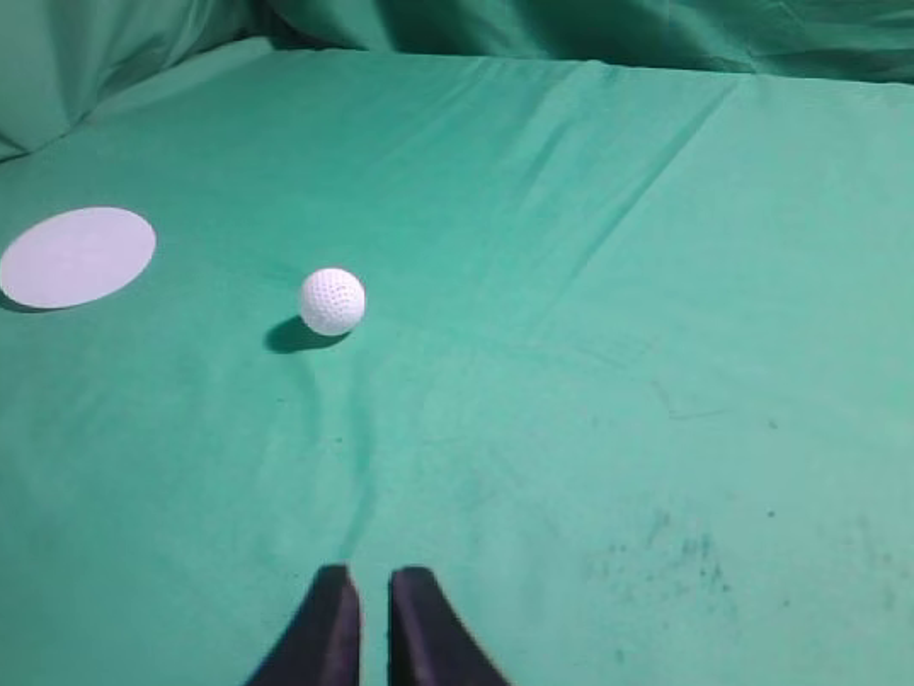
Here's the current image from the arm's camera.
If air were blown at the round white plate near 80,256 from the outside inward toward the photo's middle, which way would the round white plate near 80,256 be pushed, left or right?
right
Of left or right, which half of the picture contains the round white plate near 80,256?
left
